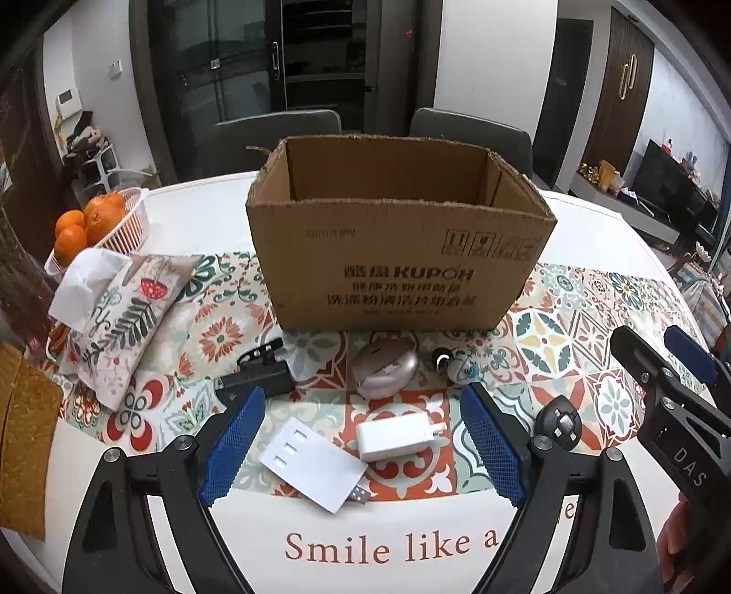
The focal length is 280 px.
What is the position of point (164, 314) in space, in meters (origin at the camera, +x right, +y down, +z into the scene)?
(-0.251, 0.005, 0.292)

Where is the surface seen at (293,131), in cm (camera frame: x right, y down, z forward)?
(-16.1, -41.9, 54.8)

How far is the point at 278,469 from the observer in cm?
18.4

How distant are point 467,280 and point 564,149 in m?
3.073

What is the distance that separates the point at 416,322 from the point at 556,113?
3380 millimetres

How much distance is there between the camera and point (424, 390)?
0.245 metres

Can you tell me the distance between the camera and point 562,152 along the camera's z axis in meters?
1.989

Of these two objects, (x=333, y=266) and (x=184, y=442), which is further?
(x=333, y=266)

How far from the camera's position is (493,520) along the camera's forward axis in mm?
166

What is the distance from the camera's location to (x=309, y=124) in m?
0.538

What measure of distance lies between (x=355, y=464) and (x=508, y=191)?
285 mm

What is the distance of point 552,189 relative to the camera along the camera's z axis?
229.4cm

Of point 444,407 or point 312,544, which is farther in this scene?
point 444,407

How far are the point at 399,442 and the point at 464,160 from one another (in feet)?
0.943

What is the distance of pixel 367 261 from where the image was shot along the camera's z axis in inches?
7.85

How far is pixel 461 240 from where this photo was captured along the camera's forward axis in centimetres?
18.3

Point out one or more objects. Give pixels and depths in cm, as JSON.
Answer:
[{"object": "black adapter", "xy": [258, 377], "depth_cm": 22.0}, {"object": "fabric tissue pouch", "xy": [124, 315], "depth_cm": 22.4}, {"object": "white flat power strip", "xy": [313, 469], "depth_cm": 18.6}, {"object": "white charger", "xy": [395, 439], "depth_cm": 17.6}, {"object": "silver oval case", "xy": [386, 368], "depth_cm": 22.6}, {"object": "black round remote", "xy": [560, 423], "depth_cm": 19.2}]

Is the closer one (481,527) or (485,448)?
(485,448)
